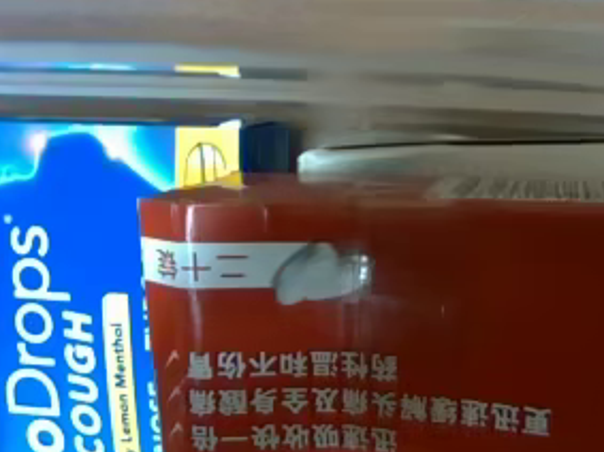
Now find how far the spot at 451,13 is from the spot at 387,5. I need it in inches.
It comes to 0.6 inches.
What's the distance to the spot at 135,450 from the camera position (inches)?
Depth: 5.5 inches.
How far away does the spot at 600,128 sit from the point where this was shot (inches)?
Its depth is about 5.5 inches.
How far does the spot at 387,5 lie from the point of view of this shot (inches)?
I'd estimate 6.0 inches.
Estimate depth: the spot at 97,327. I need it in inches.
Maybe 5.4 inches.
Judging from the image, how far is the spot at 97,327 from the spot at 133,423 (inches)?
About 0.8 inches.
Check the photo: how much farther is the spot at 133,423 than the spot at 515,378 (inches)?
by 2.5 inches
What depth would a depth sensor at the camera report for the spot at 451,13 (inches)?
Approximately 5.8 inches.
